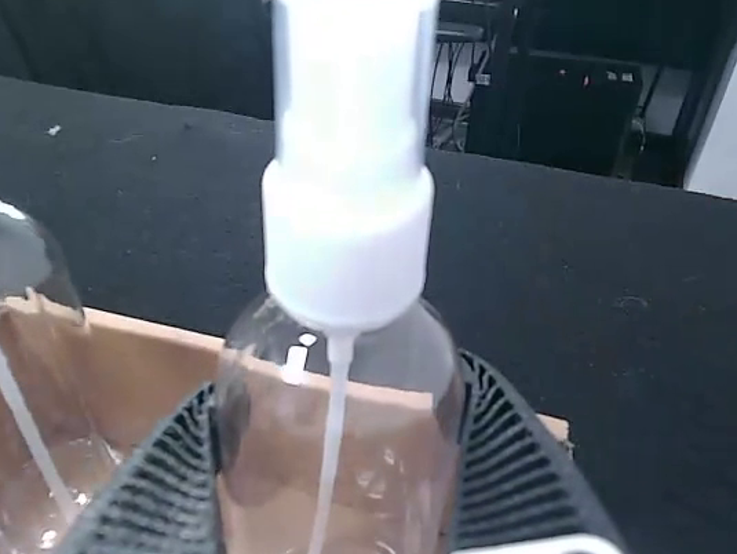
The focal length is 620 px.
Is pixel x=598, y=225 or pixel x=485, y=335 the nearer one? pixel x=485, y=335
Which is nearer to the camera, would you say: pixel x=148, y=236 or pixel x=537, y=511? pixel x=537, y=511
Estimate how far from the lens pixel x=455, y=287 is. Round it. 25 cm
Say the depth of pixel x=656, y=51. Round it. 133 cm
the depth at pixel x=634, y=332? Round it. 24 cm
Using depth, how far is pixel x=485, y=335 from pixel x=537, y=511? Round it. 15 cm
